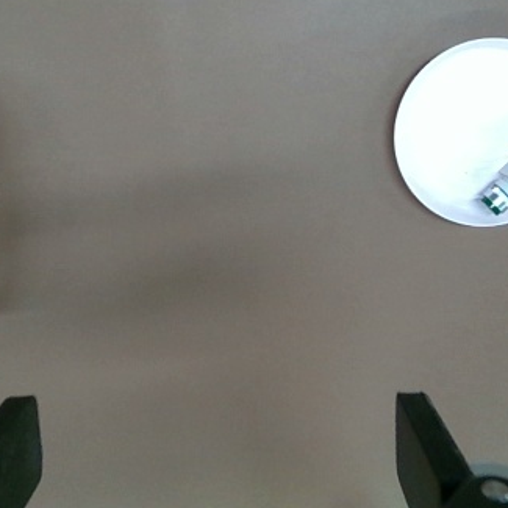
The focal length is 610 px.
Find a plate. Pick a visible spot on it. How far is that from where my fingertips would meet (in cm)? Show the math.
Where the fingertips would meet: at (218, 405), depth ≈ 16.4 cm
Plate: at (490, 100), depth ≈ 59.9 cm
Ahead = object depth - fingertip depth = 59.9 - 16.4 = 43.5 cm
Right of the fingertips ≈ 24.1 cm
Down from the fingertips ≈ -14.4 cm
Straight-line distance = √(ahead² + right² + down²) = √(43.5² + 24.1² + (-14.4)²) = 51.8 cm
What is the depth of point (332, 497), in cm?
68.6
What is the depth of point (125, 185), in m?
0.625
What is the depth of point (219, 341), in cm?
65.4
